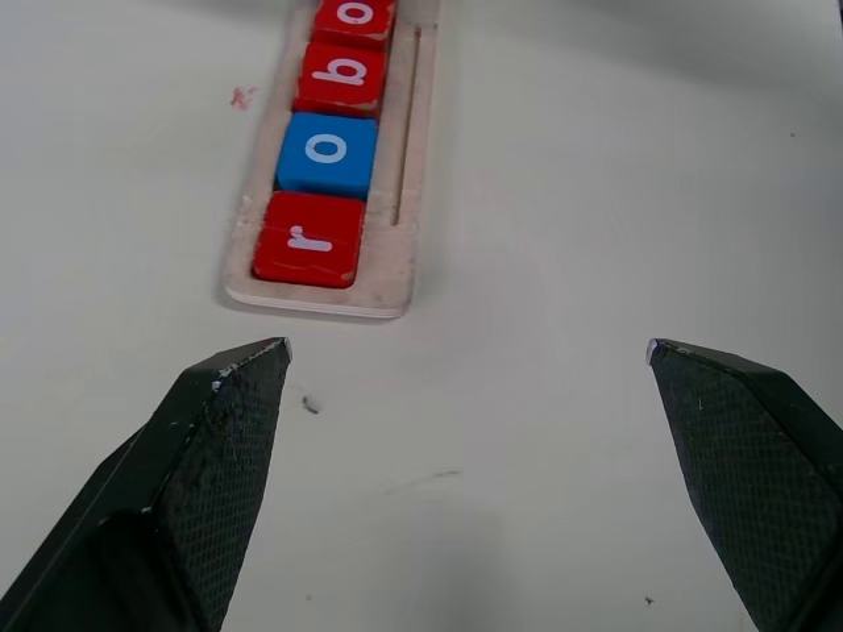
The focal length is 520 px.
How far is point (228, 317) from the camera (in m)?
0.155
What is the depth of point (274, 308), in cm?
15.9
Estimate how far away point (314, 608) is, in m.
0.121
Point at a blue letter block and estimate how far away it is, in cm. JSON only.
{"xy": [329, 150], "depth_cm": 17.8}
